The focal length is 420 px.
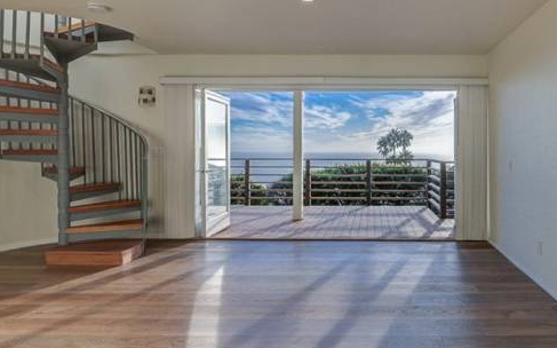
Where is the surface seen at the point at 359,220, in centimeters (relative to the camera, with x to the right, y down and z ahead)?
(131, 74, 651)

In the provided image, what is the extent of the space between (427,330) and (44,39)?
423 cm

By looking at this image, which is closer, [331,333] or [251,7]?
[331,333]

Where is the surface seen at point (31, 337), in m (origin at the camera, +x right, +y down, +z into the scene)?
(-1.46, 0.98, 2.63)

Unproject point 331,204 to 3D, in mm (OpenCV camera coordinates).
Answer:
(1069, 611, 8209)

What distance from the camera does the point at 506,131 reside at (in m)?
4.15

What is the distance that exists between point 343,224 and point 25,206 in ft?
13.2

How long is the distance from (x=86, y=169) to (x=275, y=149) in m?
5.62

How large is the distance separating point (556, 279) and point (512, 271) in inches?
27.9

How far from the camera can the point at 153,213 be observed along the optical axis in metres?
5.40

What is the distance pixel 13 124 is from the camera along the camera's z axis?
523cm

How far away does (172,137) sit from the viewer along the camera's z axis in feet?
17.5

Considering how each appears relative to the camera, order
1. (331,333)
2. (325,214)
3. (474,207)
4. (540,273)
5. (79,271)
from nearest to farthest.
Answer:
1. (331,333)
2. (540,273)
3. (79,271)
4. (474,207)
5. (325,214)

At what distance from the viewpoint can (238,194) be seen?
8.42 m

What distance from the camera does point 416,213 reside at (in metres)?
7.08

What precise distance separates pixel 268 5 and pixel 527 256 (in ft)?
10.2

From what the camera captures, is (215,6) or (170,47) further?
(170,47)

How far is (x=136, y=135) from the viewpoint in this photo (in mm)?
5262

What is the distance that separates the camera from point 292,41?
454 cm

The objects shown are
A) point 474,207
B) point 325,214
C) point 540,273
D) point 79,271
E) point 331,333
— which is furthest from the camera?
point 325,214

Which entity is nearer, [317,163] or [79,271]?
[79,271]

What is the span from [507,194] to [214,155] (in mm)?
3723

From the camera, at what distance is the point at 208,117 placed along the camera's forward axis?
5672mm
